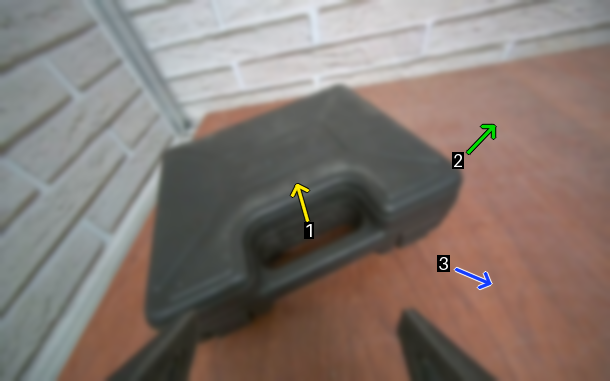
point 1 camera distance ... 6.9 inches
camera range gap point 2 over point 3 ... 4.2 inches
